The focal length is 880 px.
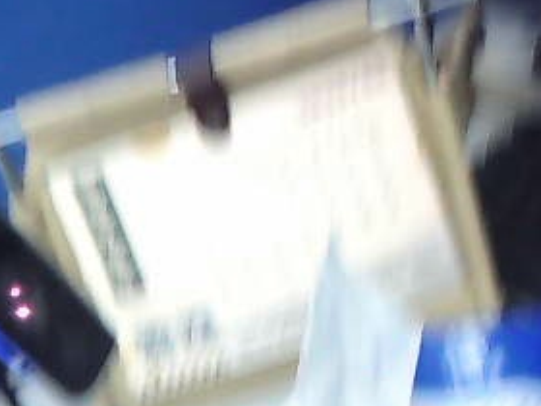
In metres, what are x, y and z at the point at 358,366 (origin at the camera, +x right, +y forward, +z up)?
(0.028, 0.280, -0.053)

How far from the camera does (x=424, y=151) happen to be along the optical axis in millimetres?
380

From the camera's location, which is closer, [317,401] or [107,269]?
[317,401]

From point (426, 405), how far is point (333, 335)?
0.04 meters

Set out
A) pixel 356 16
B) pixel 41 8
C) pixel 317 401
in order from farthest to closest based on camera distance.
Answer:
pixel 41 8 → pixel 356 16 → pixel 317 401

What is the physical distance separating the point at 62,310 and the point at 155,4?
399 millimetres

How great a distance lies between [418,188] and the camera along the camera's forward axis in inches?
15.01

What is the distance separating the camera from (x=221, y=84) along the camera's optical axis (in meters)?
0.38

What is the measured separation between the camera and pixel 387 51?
1.242 feet

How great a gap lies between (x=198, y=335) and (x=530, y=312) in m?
0.15

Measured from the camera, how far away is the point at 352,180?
383 mm

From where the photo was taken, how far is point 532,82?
0.54 metres

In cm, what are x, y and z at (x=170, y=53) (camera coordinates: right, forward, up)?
(-6.8, 60.3, 10.2)

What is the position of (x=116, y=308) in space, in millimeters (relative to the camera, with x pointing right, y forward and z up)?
(-71, 403, -49)

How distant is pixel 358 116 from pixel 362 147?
1.3 cm

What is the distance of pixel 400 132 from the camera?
0.38m

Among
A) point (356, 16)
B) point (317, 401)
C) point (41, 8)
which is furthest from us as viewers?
point (41, 8)

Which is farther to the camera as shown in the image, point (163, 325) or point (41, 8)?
point (41, 8)

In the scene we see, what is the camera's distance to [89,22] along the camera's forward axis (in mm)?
573

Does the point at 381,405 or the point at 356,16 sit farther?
the point at 356,16

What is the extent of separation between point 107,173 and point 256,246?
0.07 metres

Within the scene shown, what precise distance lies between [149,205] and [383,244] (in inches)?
4.16

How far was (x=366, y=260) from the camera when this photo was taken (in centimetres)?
38.8
